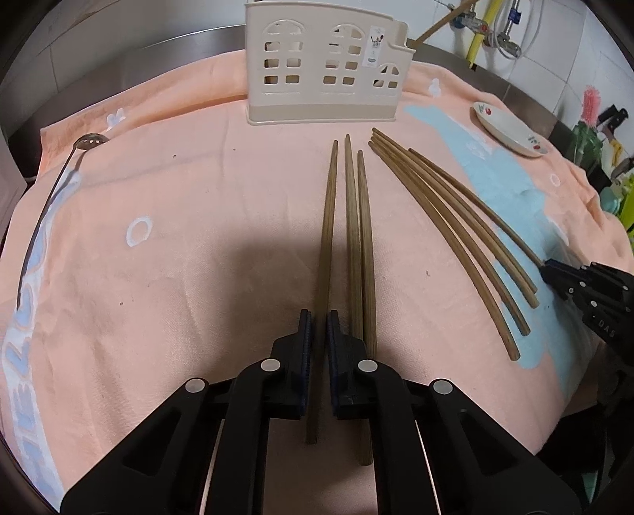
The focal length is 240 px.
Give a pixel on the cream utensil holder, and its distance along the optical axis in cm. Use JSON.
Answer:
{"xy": [323, 67], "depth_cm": 19.6}

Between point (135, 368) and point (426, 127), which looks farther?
point (426, 127)

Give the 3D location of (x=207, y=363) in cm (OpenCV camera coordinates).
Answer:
(-5.7, 5.5, 10.7)

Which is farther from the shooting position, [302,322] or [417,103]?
[417,103]

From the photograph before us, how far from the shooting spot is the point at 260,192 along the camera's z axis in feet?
0.575

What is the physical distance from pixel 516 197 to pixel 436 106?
0.249m

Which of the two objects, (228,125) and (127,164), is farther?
(228,125)

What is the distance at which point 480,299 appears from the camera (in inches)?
5.65

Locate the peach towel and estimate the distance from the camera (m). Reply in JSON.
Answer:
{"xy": [190, 190], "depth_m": 0.171}

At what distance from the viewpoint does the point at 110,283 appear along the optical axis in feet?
0.394

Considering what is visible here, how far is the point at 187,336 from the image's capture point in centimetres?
11.3

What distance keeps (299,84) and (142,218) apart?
0.198 meters

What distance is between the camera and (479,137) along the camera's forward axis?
12.46 inches

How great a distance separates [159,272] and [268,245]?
0.243 ft

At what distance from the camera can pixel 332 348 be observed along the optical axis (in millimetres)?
91

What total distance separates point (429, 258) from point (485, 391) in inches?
3.97

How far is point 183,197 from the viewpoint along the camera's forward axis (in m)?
0.166

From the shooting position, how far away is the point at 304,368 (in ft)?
0.262

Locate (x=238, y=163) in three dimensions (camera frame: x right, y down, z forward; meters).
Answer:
(-0.070, -0.080, 0.193)
